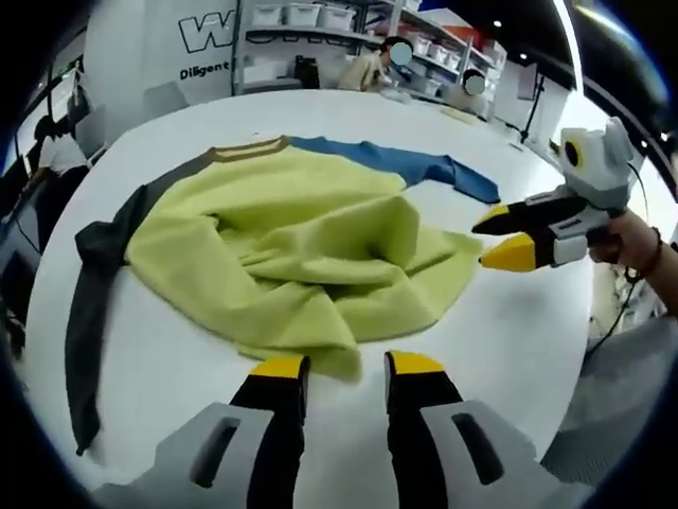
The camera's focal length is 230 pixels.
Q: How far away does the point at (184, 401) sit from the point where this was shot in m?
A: Approximately 0.089 metres.
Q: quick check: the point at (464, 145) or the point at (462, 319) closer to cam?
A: It's the point at (462, 319).
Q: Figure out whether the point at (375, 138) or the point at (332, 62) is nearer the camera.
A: The point at (375, 138) is nearer.
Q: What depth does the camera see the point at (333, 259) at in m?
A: Depth: 0.134 metres.
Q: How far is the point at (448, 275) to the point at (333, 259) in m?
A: ~0.108 metres
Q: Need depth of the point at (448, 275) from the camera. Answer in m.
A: It's about 0.180 metres away.
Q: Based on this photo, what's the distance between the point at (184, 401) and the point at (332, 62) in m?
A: The distance is about 2.028 metres.
